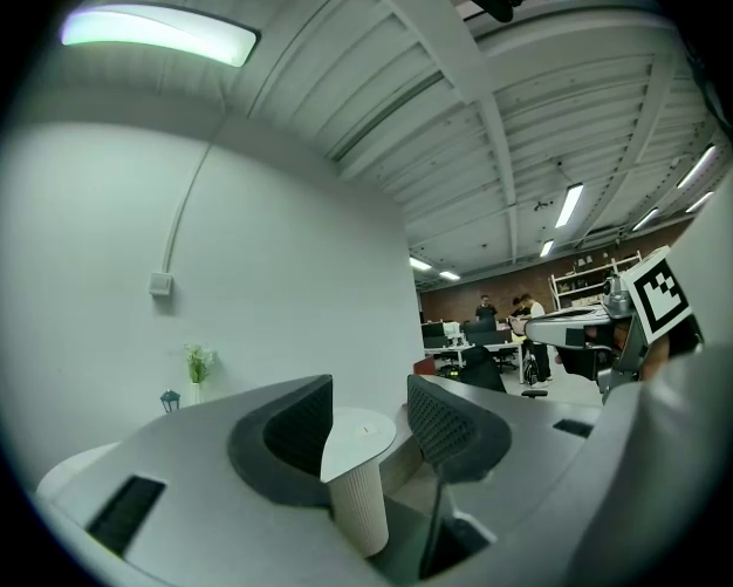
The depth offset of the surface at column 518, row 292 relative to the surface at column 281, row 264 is 3.16m.
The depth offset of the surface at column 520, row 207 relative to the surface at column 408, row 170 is 0.56m.
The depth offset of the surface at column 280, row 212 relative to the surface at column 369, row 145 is -0.18m.
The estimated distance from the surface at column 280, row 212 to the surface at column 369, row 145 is 0.86m.
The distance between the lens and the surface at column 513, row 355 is 3.23m.
